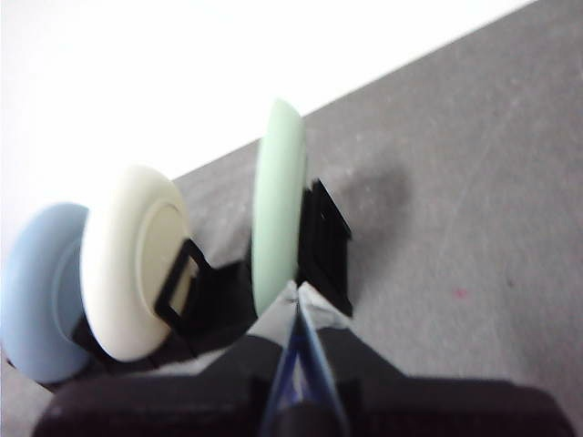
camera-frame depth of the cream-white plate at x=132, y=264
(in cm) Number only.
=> 36.2
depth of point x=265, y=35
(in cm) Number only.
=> 70.7
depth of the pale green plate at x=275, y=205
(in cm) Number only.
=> 28.5
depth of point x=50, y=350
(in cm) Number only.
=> 41.7
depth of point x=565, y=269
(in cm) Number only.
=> 29.7
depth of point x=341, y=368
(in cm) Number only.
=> 8.2
